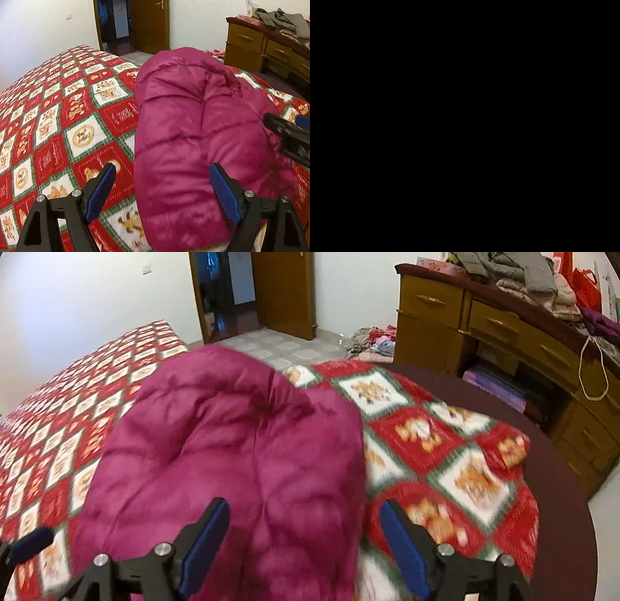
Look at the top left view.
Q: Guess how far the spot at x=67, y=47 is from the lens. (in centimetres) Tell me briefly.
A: Roughly 163.6 centimeters.
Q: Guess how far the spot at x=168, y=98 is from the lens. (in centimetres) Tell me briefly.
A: Roughly 16.1 centimeters.
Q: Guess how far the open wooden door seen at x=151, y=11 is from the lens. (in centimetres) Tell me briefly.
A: Roughly 173.4 centimeters.
